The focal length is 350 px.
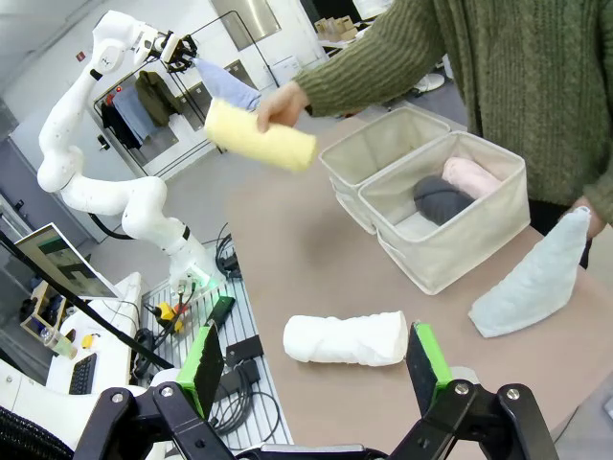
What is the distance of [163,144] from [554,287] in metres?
4.458

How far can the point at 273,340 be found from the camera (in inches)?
27.84

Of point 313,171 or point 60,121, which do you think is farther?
point 313,171

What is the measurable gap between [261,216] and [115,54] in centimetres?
65.3

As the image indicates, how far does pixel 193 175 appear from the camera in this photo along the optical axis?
4059 mm

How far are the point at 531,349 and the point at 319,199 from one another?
0.686 m

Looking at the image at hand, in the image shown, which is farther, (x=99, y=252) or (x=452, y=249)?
(x=99, y=252)

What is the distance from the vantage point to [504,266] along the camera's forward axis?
0.577 metres

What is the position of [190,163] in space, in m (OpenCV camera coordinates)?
(-1.545, -1.005, 4.335)

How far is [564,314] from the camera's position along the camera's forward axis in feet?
1.493

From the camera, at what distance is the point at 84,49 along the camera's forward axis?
3.029 metres

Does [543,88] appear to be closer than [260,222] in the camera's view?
Yes

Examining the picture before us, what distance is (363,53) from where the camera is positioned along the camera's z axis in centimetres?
59.7

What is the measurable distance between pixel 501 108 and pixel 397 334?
0.458 m

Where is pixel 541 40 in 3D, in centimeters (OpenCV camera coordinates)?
(37.2, -31.5, 39.3)

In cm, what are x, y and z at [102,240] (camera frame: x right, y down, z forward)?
(-278.6, 0.6, 417.6)

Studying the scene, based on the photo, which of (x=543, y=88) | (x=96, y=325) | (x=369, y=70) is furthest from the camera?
(x=96, y=325)

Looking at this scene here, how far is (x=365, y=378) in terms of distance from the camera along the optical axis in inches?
22.11

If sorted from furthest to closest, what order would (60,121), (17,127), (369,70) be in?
(17,127), (60,121), (369,70)

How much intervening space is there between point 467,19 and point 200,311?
1.090m

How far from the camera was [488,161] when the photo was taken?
64.0 centimetres

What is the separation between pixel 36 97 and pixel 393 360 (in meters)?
4.653

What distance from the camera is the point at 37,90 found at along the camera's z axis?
9.807 feet
